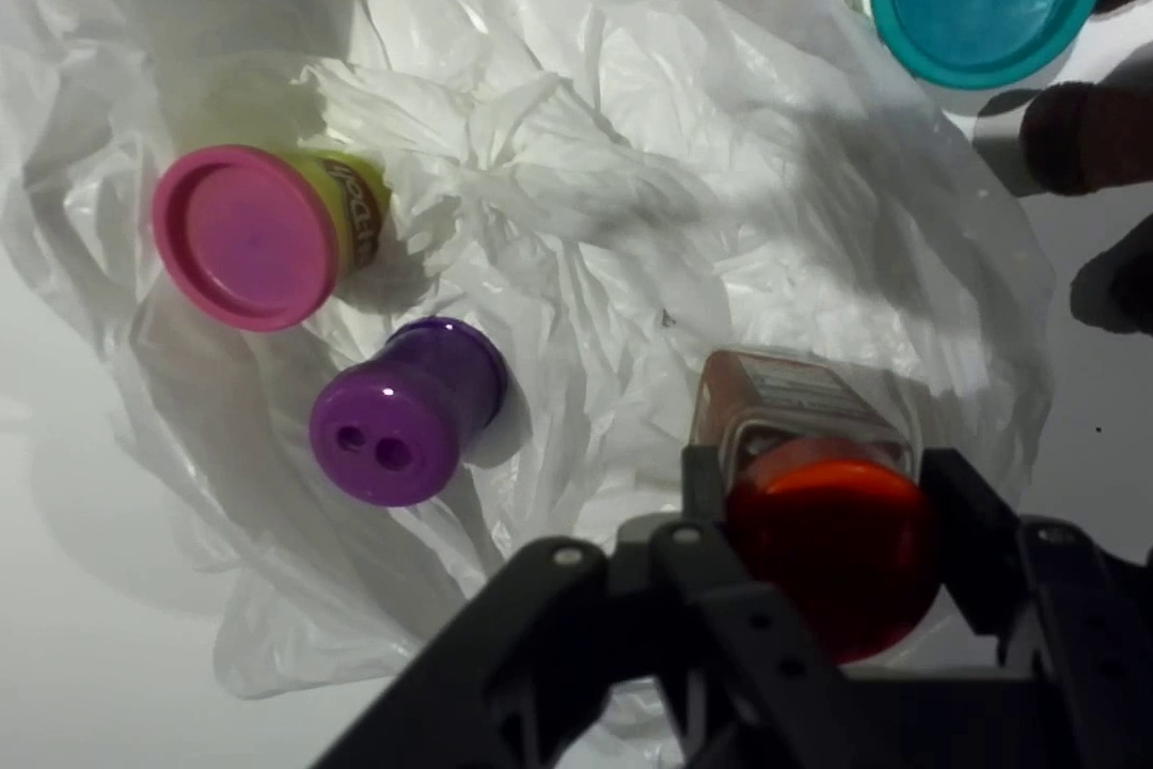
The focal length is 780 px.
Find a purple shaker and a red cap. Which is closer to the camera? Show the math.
Purple shaker: at (405, 409), depth ≈ 22.3 cm
Red cap: at (832, 521), depth ≈ 14.3 cm
Comparison: 14.3 < 22.3
Answer: red cap
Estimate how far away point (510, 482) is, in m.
0.285
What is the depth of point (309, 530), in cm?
24.3
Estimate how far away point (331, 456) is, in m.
0.229
